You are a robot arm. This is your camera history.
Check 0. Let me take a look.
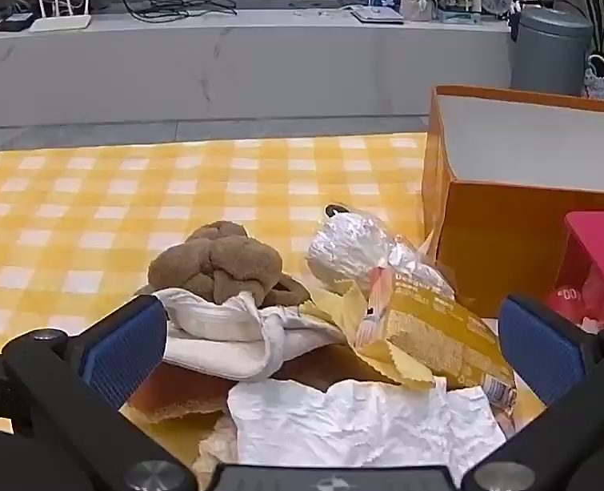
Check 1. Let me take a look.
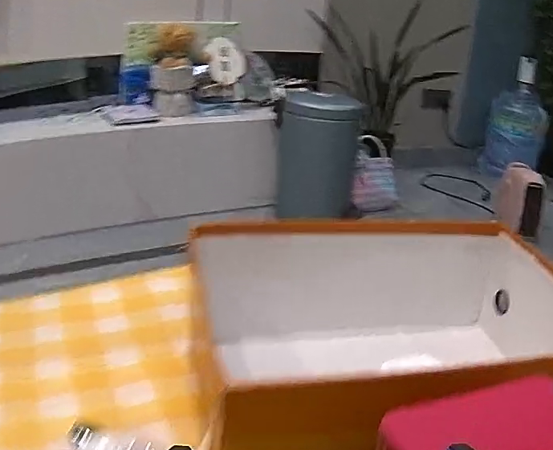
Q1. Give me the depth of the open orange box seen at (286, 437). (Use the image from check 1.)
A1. Maybe 0.31 m.

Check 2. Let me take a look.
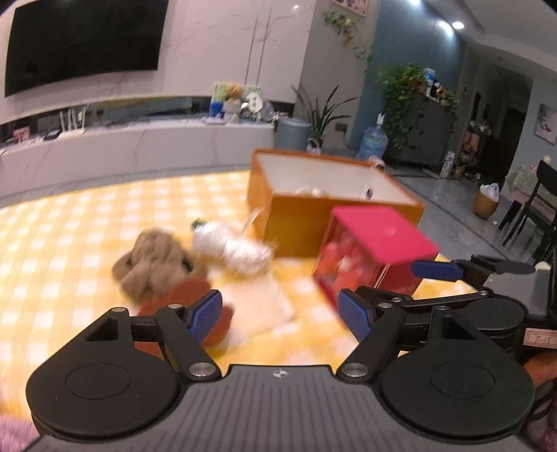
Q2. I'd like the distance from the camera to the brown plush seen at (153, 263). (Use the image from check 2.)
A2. About 0.28 m.

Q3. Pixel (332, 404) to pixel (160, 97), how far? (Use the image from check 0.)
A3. They're about 1.64 m apart.

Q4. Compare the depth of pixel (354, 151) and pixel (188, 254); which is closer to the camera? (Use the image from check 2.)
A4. The closer one is pixel (188, 254).

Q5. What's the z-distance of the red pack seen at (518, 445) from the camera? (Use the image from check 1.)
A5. 0.25 m from the camera.

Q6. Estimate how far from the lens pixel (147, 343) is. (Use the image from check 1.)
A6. The camera is 0.51 m from pixel (147, 343).

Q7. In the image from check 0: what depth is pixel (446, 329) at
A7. 0.34 m, roughly.

